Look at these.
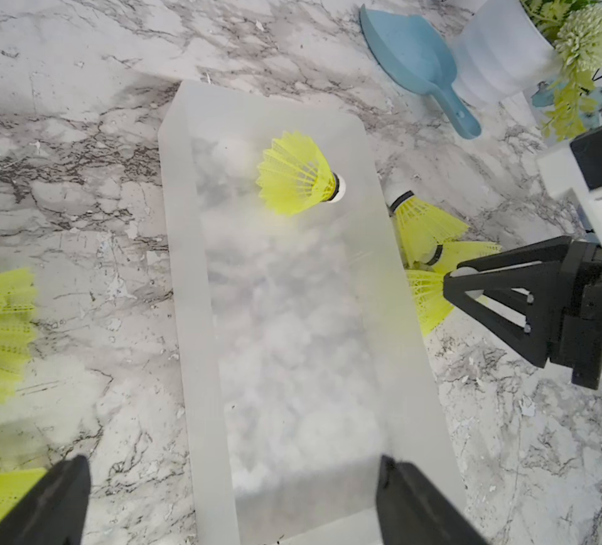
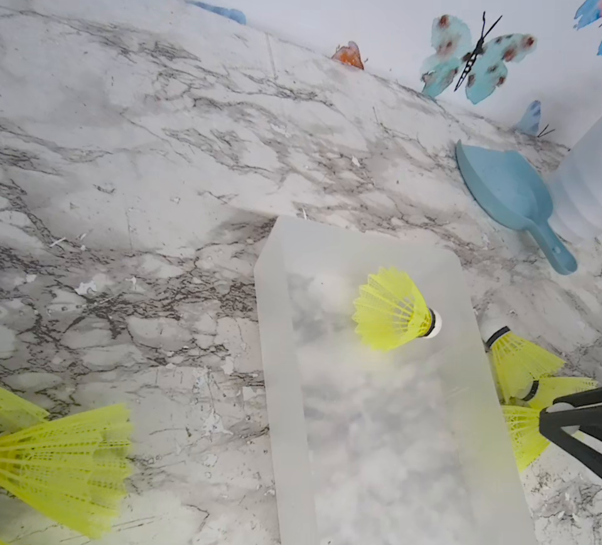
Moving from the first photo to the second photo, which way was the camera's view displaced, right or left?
left
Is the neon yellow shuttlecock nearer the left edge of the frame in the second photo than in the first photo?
no
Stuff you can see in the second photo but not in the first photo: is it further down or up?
up
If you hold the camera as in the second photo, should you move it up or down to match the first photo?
down
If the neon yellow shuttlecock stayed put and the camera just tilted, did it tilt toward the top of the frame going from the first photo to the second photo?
yes
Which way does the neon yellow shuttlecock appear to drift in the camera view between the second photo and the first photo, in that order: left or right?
left
